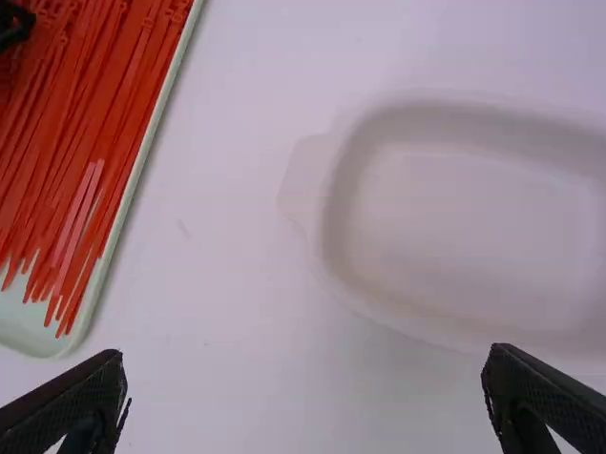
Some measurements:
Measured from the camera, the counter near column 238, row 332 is 26 cm away.
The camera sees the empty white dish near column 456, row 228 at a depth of 24 cm.
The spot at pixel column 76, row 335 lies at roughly 28 cm from the camera.
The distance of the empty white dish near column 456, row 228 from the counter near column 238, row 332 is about 16 cm.
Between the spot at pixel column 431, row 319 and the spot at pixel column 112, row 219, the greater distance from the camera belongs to the spot at pixel column 112, row 219.
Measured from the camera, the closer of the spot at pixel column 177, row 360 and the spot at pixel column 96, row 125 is the spot at pixel column 177, row 360.
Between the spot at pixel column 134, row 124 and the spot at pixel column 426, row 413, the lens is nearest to the spot at pixel column 426, row 413.
